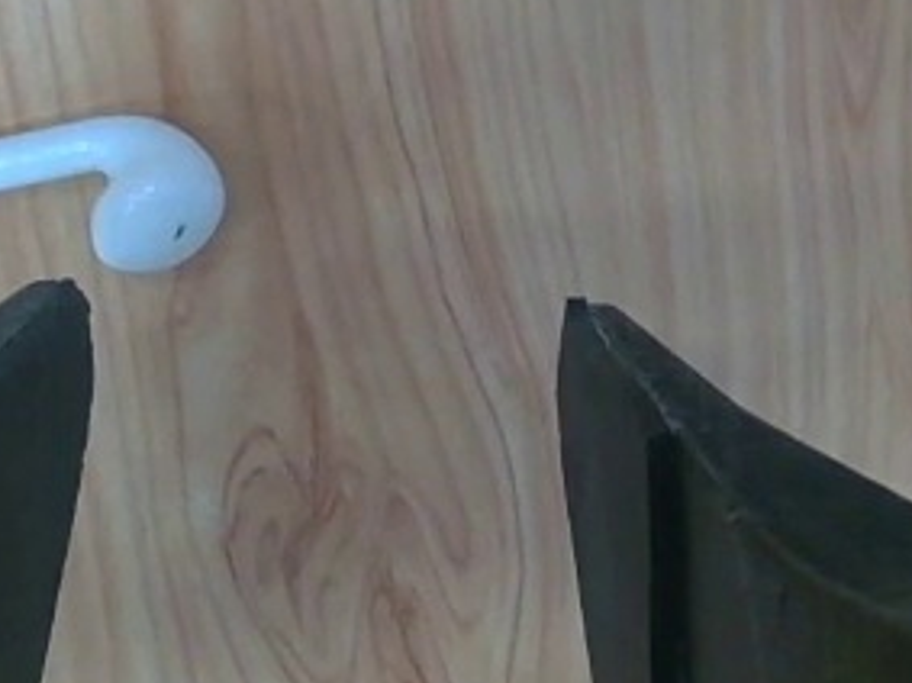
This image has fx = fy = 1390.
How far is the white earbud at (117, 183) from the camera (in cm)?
16.7
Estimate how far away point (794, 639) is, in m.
0.067
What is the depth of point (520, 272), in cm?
18.2
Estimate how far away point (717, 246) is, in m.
0.185
